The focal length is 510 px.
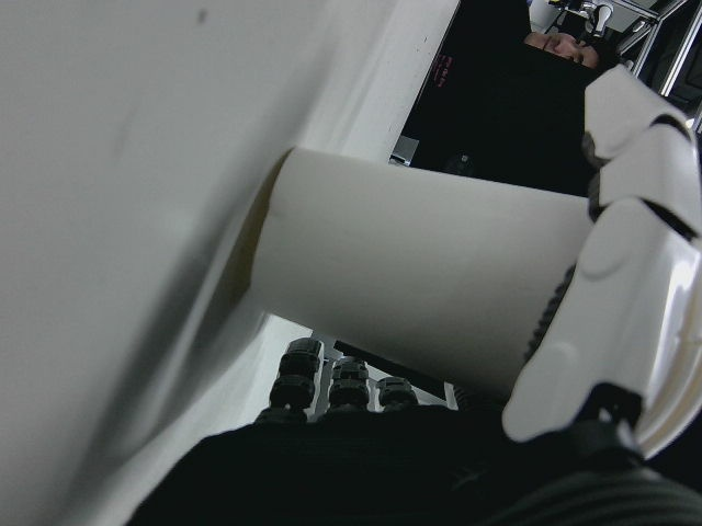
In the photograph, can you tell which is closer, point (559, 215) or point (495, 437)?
point (495, 437)

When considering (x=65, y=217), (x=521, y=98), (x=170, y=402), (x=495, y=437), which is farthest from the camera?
(x=521, y=98)

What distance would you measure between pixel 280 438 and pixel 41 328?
0.04 metres

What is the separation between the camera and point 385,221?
12.4 centimetres

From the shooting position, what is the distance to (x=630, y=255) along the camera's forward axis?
0.08 metres

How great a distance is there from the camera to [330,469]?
0.286 feet

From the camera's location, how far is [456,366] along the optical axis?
124mm

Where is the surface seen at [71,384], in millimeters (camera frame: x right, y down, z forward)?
(-46, 19, 83)

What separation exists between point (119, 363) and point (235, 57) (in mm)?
61

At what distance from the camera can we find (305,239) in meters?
0.13

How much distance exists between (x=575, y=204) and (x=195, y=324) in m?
0.10

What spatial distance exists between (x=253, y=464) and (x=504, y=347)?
61mm

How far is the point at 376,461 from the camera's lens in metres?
0.09

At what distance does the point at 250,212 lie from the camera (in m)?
0.14

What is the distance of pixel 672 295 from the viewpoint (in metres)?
0.07

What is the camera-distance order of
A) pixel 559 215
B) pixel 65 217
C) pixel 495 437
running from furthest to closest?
pixel 559 215, pixel 495 437, pixel 65 217

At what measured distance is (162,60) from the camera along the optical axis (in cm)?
6.9

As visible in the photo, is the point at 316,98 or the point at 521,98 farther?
the point at 521,98

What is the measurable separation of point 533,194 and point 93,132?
97 mm

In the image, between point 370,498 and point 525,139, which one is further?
point 525,139

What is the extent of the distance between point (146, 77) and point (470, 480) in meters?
0.08

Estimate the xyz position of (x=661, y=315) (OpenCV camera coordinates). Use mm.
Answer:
(45, 7, 74)

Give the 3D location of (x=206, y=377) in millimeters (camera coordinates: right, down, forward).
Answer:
(-50, 38, 175)
